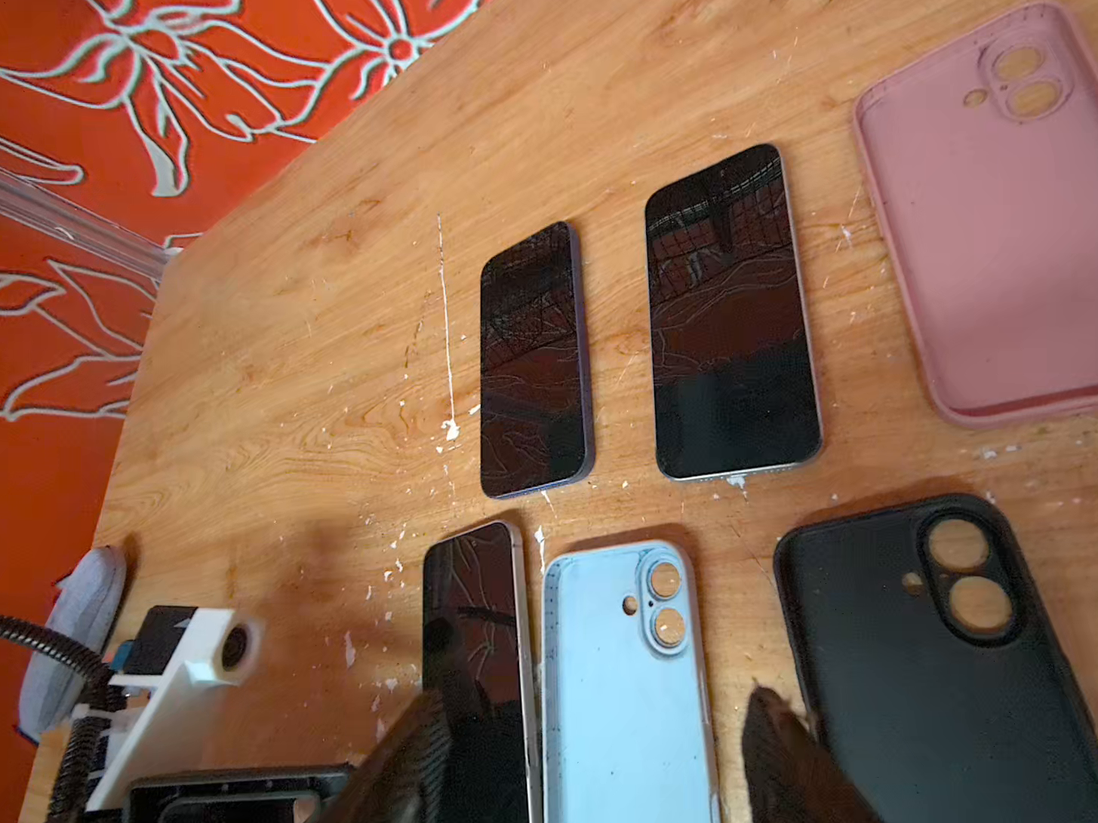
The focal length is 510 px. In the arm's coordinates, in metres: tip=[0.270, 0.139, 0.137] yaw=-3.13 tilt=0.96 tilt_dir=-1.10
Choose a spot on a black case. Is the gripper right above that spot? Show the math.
Black case: pixel (951, 721)
Going straight down, the gripper lands at: (765, 670)
Error right in the image: about 0.056 m
Error up in the image: about -0.012 m
Image right, in the arm's axes = (cos(yaw), sin(yaw)) = (cos(-3.13), sin(-3.13)) = (-1.000, -0.012)
Image up, in the arm's axes = (-sin(yaw), cos(yaw)) = (0.012, -1.000)
Move = error right * image right + error up * image up = 0.056 * (-1.000, -0.012) + (-0.012) * (0.012, -1.000) = (-0.056, 0.011) m
New position = tip + move = (0.270, 0.139) + (-0.056, 0.011) = (0.214, 0.150) m
Length of the move = sqrt((-0.056)^2 + 0.011^2) = 0.057 m
Lined up (within 0.02 m)? 0.057 >= 0.02, so no
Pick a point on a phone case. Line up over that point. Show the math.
Phone case: pixel (1057, 297)
Going straight down, the gripper lands at: (765, 670)
Error right in the image: about 0.112 m
Error up in the image: about 0.111 m
Image right, in the arm's axes = (cos(yaw), sin(yaw)) = (cos(-3.13), sin(-3.13)) = (-1.000, -0.012)
Image up, in the arm's axes = (-sin(yaw), cos(yaw)) = (0.012, -1.000)
Move = error right * image right + error up * image up = 0.112 * (-1.000, -0.012) + 0.111 * (0.012, -1.000) = (-0.111, -0.112) m
New position = tip + move = (0.270, 0.139) + (-0.111, -0.112) = (0.159, 0.027) m
Length of the move = sqrt((-0.111)^2 + (-0.112)^2) = 0.158 m
Lined up to begin with (within 0.02 m)? 0.158 >= 0.02, so no
